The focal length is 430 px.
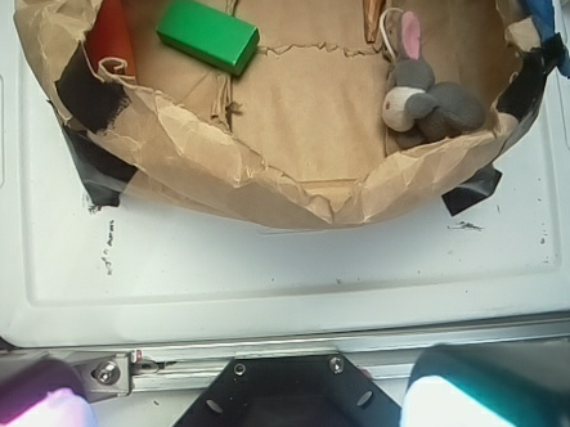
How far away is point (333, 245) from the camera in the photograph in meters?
0.29

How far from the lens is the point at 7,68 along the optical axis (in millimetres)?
282

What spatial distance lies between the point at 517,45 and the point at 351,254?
0.15 m

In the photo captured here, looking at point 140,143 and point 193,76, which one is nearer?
point 140,143

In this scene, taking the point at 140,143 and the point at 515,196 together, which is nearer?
the point at 140,143

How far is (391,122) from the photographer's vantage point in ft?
0.88

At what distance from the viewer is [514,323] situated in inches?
11.52

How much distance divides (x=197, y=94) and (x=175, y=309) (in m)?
0.14

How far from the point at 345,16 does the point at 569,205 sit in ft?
0.67

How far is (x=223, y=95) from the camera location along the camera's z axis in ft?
0.91

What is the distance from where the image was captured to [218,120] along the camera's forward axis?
10.94 inches

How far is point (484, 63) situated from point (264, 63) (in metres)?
0.15

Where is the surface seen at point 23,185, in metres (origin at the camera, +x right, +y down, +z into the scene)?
(-0.179, -0.020, 0.273)

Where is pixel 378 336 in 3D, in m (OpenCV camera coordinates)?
(0.063, 0.081, 0.284)

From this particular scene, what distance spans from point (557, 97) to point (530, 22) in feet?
0.50

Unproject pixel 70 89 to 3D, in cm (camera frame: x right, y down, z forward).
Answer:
(-8.5, -5.0, 16.1)

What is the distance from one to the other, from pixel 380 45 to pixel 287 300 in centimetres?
18.4

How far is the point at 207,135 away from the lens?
6.31 inches

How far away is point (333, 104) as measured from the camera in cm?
29.3

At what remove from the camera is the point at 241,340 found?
27.5 cm
